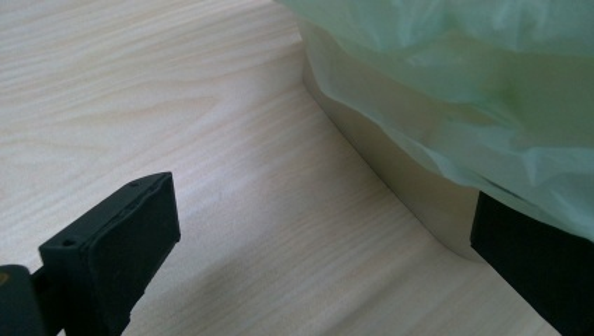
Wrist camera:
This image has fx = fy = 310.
Does the surface at (324, 286) appear closer to the camera than the surface at (123, 121) in this picture?
Options: Yes | No
Yes
Does the surface at (213, 98) appear closer to the camera than the surface at (268, 186) in this picture?
Options: Yes | No
No
Does the surface at (156, 28) appear closer to the camera than the surface at (181, 164) in this picture?
Options: Yes | No
No
How far is the surface at (460, 284) from me, looking through this camera?
Options: 120 millimeters | 184 millimeters | 282 millimeters
120 millimeters
